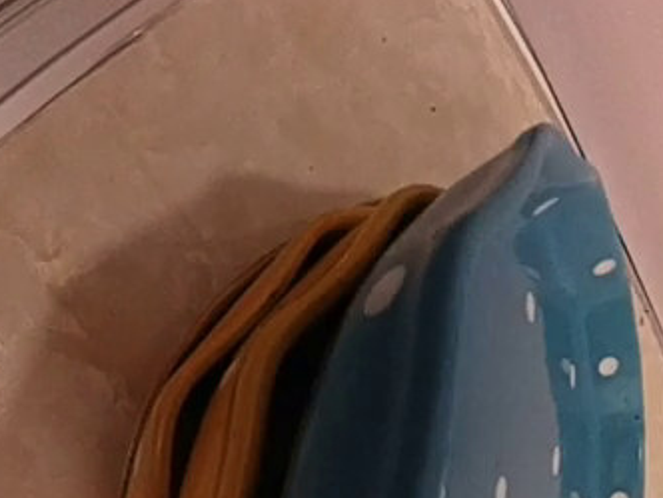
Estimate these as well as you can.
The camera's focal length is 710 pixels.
<question>Order point (356, 105) and point (572, 89) by distance to the camera: which is closest? Reply in plain English.</question>
<answer>Measured from the camera, the closer of point (356, 105) and point (572, 89) is point (356, 105).</answer>
<question>camera to point (336, 25) distance pls
Give it in millimetres. Reply in plain English.</question>
<answer>Point (336, 25) is at a depth of 223 mm.</answer>
<question>Find the depth of point (70, 415). Give it in millimetres. Reply in plain English.</question>
<answer>The camera is separated from point (70, 415) by 158 mm.</answer>
<question>Please determine how far apart point (384, 3) and point (70, 415) are. Give it in millimetres. Reply in plain English.</question>
<answer>Going straight from point (384, 3) to point (70, 415) covers 168 mm.</answer>
<question>Work out how far point (356, 105) is from point (46, 423). Give it in millimetres. Reply in plain English.</question>
<answer>The Euclidean distance from point (356, 105) to point (46, 423) measures 134 mm.</answer>
<question>So is point (46, 423) further from the camera than 200 mm, would you say? (yes/no)</question>
<answer>no</answer>
<question>What's the distance from my viewpoint to point (472, 79)? Give it in millimetres. Reply in plain English.</question>
<answer>From the look of it, point (472, 79) is 263 mm from the camera.</answer>
<question>Can you tell how far point (384, 3) is from the camera? Give it in millimetres. Reply in plain English.</question>
<answer>Point (384, 3) has a depth from the camera of 238 mm.</answer>
